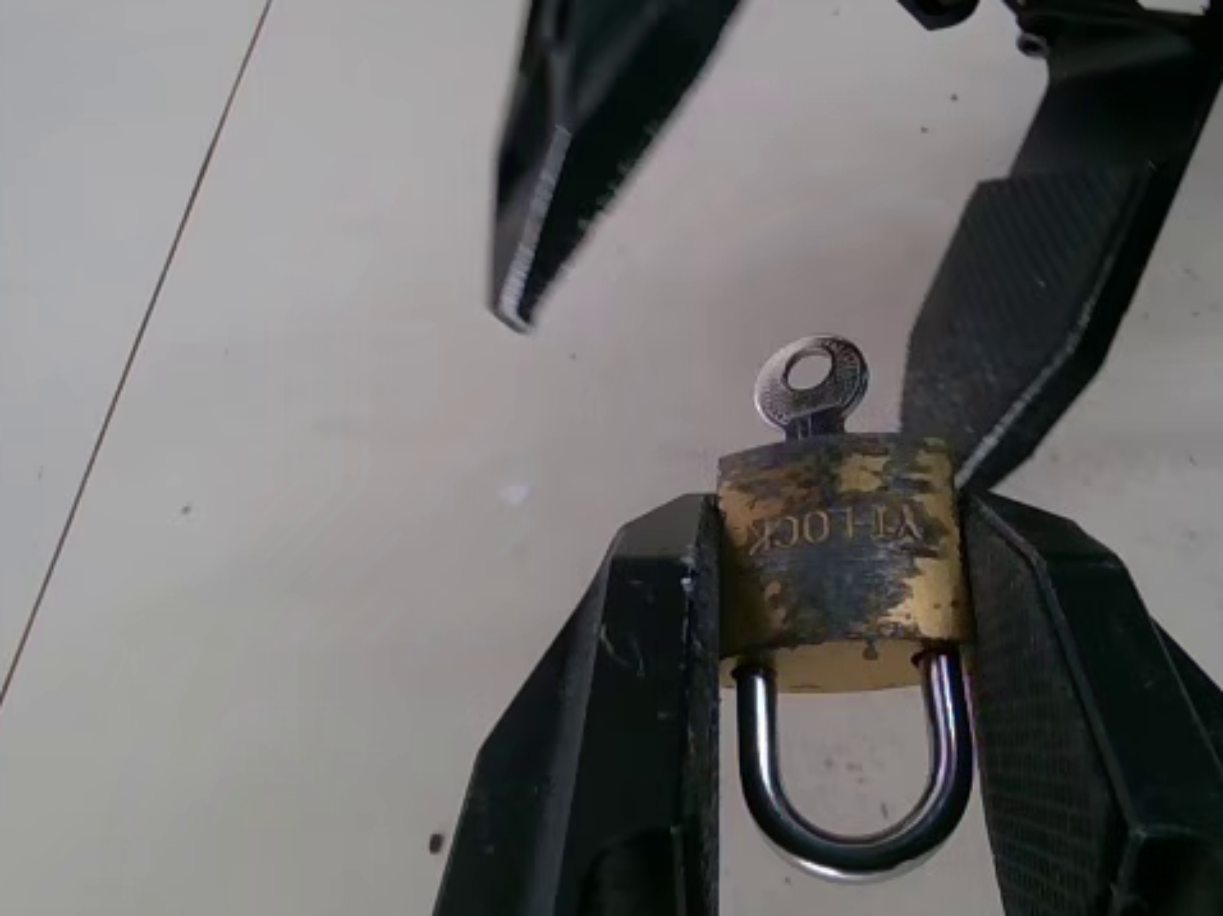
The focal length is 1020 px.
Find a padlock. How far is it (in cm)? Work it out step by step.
Position in the image: (845, 579)
Endpoints: (841, 341), (850, 878)
Apparent span = sqrt((850 - 841)^2 + (878 - 341)^2) = 537 px
Actual span ≈ 5.3 cm
Depth = focal length * actual span / apparent span = 1020 * 5.3 / 537 = 10.1 cm
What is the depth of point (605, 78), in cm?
8.6
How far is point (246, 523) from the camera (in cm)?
21.5
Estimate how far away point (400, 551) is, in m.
0.20
